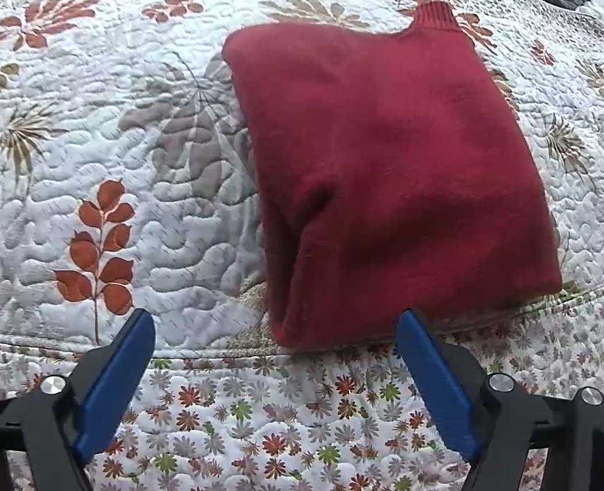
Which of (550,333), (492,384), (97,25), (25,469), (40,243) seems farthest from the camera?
(97,25)

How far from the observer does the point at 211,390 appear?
0.668ft

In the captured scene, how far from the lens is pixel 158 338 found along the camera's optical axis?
8.22 inches

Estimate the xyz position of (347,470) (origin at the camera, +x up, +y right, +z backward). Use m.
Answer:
(-0.141, 0.030, -0.190)

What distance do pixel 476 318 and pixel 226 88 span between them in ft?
0.957

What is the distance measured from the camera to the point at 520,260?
0.228 m

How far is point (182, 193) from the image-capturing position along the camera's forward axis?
9.66 inches

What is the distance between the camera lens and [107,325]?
0.657 ft

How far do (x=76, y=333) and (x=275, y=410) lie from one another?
0.447ft

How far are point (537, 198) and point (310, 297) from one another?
196mm

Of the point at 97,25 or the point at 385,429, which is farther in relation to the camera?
the point at 97,25

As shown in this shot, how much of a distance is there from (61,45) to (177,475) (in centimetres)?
42.9

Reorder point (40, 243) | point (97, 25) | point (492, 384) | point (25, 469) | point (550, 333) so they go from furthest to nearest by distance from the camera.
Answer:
point (97, 25) > point (550, 333) > point (40, 243) > point (25, 469) > point (492, 384)

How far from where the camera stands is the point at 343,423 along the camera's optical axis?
0.667ft

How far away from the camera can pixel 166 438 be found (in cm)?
18.1

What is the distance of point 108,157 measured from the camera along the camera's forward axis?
0.242 metres

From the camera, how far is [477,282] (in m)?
0.223

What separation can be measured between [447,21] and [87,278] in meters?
0.416

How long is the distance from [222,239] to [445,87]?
22.3cm

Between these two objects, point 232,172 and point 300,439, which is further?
point 232,172

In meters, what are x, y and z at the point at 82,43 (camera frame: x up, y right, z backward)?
(0.224, -0.245, -0.294)

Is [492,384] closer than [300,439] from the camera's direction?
Yes

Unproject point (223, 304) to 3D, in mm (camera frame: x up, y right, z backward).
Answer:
(-39, -51, -228)
